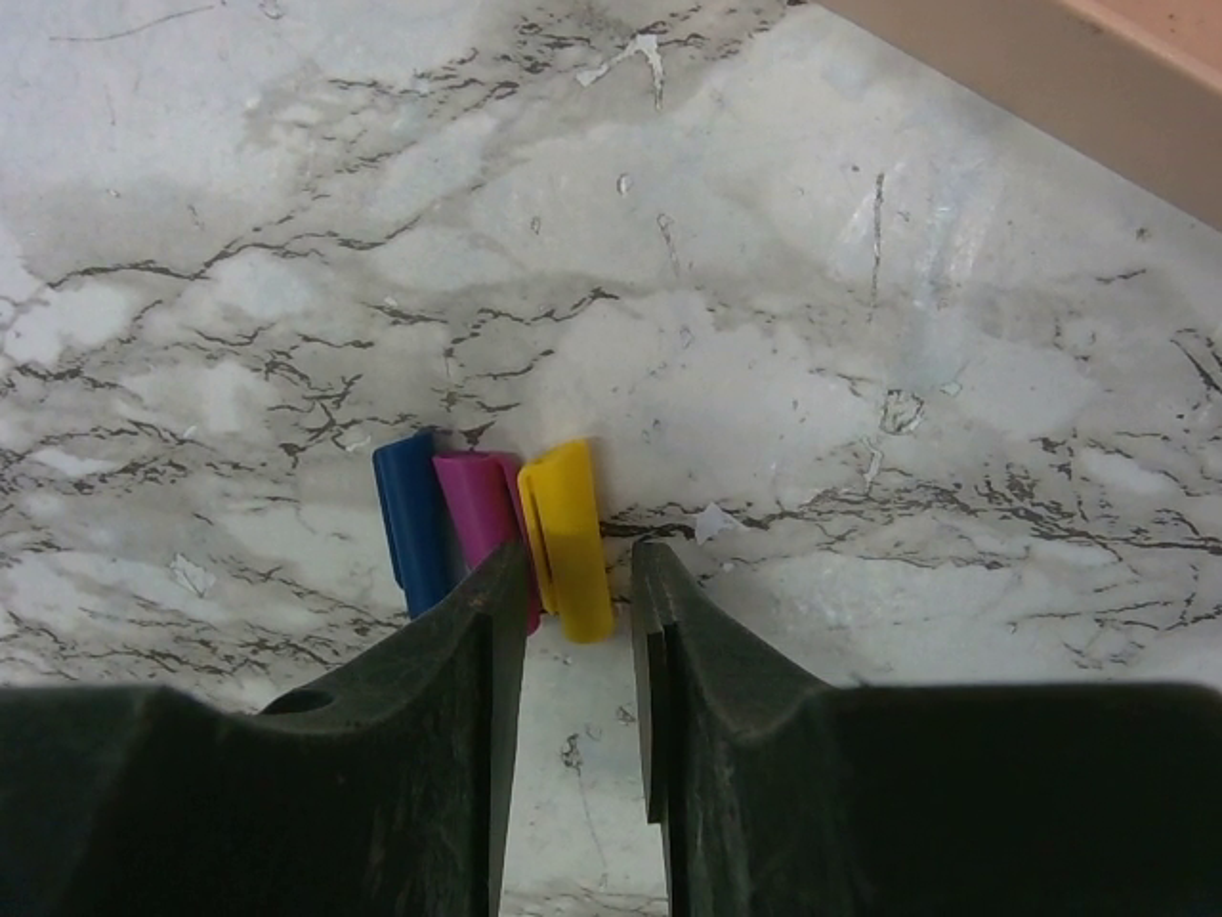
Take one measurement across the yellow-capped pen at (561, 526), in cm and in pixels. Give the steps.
True size: about 4.1 cm
Edge pixels: (551, 449), (578, 640)
Size in the image = sqrt((578 - 551)^2 + (640 - 449)^2) = 193 px
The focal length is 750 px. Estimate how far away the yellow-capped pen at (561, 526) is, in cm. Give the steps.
Distance = focal length * true size / size in the image = 750 * 4.1 / 193 = 15.9 cm
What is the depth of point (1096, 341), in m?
0.138
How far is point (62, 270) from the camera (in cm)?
16.0
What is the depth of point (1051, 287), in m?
0.137
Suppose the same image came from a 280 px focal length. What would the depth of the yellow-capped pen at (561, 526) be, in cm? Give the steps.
Distance = focal length * true size / size in the image = 280 * 4.1 / 193 = 5.9 cm
